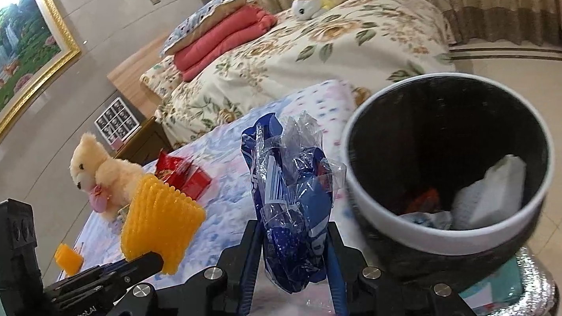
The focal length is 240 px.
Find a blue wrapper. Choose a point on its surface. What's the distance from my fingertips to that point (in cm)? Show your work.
Where the fingertips would meet: pixel (291, 231), depth ≈ 12.9 cm
Blue wrapper: pixel (294, 179), depth ≈ 11.2 cm
Forward = object depth - fingertip depth = 11.2 - 12.9 = -1.7 cm
Right of the fingertips ≈ 0.1 cm
Down from the fingertips ≈ -3.0 cm
Total distance = √(forward² + right² + down²) = √((-1.7)² + 0.1² + (-3.0)²) = 3.4 cm
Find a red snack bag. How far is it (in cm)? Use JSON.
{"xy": [171, 169], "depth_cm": 32.8}
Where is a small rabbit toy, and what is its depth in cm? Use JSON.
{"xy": [309, 5], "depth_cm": 89.8}
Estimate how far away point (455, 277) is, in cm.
13.5
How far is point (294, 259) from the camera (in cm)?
10.4
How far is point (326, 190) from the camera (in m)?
0.106
